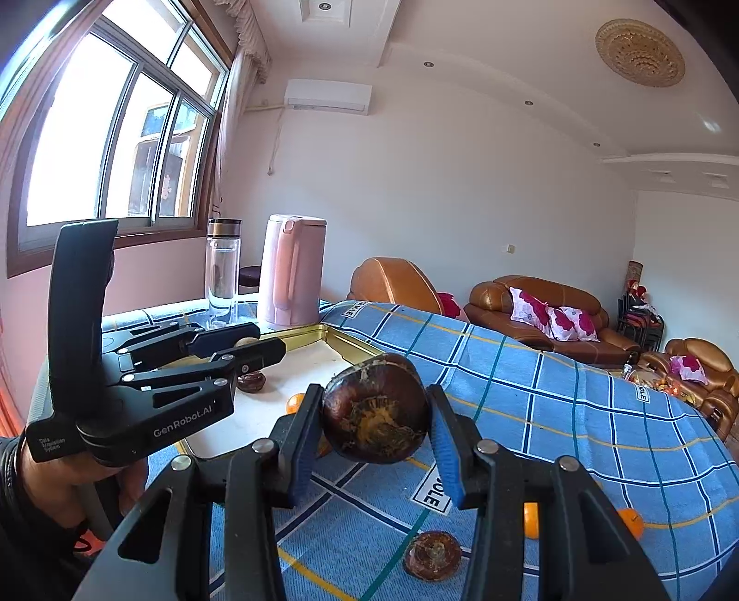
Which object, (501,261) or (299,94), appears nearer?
(299,94)

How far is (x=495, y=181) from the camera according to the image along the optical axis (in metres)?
2.503

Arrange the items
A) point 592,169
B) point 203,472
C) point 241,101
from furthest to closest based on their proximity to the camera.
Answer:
point 592,169 → point 241,101 → point 203,472

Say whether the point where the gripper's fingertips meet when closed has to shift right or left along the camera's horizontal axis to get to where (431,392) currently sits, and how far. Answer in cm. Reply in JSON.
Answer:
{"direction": "right", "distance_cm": 2.2}

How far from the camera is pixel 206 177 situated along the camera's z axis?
180.6 centimetres

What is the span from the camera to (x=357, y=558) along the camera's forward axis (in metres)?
0.149

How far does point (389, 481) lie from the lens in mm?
231

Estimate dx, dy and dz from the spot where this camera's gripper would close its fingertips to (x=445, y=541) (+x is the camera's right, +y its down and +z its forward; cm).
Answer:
(4.8, 11.6, 1.6)

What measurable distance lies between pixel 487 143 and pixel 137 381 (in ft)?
10.498

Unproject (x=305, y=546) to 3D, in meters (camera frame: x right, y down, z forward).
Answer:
(-0.049, 0.165, 0.151)

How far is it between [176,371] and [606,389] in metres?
0.569

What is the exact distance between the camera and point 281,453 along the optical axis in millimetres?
74

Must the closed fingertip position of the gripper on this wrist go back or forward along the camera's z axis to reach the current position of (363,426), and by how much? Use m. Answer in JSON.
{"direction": "back", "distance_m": 0.031}

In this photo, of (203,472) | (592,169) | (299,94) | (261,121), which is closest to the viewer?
(203,472)

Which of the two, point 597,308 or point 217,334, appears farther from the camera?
point 597,308

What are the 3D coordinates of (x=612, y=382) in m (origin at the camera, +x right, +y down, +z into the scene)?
(0.427, 0.114, 0.362)

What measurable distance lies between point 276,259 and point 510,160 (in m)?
3.018

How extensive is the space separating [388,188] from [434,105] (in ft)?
3.471

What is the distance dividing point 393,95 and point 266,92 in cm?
123.5

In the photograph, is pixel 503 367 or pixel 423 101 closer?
pixel 503 367

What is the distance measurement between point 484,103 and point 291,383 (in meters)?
3.273

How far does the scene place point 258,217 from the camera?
237.1 cm

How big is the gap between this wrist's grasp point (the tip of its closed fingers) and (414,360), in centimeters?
36.7

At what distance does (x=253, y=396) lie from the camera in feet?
1.036

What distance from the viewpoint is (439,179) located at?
8.057 feet

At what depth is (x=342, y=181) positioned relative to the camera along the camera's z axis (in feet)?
7.786

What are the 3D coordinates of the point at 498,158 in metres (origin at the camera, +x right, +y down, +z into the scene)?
(1.316, -1.674, 2.430)
